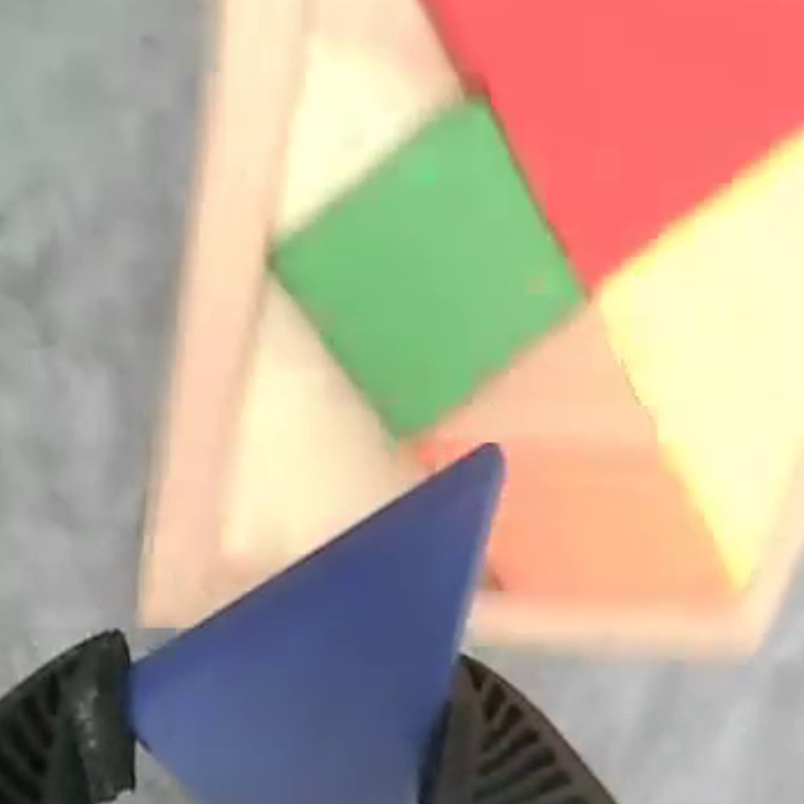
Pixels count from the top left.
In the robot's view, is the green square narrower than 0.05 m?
Yes.
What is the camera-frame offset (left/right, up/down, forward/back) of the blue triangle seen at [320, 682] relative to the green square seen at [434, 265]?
0.018 m left, 0.056 m down and 0.034 m back.
